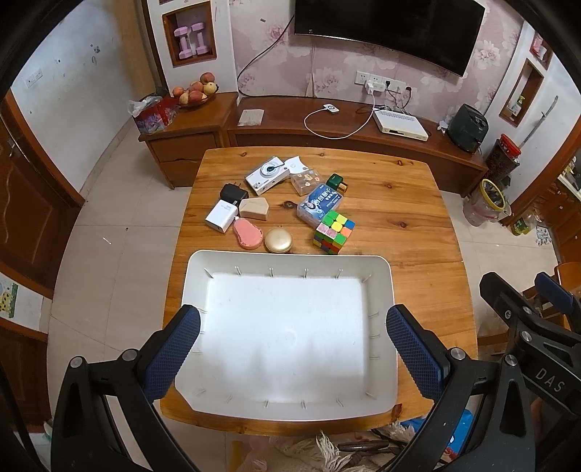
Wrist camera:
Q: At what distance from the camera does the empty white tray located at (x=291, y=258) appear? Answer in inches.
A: about 13.0 in
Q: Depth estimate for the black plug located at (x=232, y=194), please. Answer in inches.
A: about 17.6 in
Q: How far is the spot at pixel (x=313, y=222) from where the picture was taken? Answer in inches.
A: about 16.8 in
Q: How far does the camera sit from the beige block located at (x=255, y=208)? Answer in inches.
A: about 16.9 in
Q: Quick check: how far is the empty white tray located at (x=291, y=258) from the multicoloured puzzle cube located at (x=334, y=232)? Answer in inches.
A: about 3.8 in
